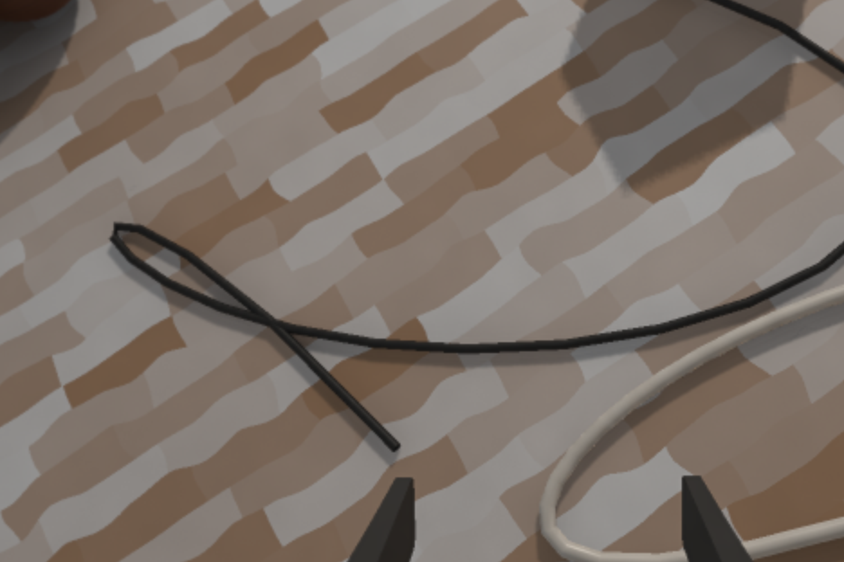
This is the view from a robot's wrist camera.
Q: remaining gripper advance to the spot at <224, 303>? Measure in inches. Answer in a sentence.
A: Looking down the gripper's axis, the fingertips are behind the spot at <224, 303> by 6.1 inches.
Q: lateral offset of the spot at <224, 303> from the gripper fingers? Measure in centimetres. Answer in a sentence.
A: Relative to the jaws, the side-to-side position of the spot at <224, 303> is 11.6 centimetres to the left.
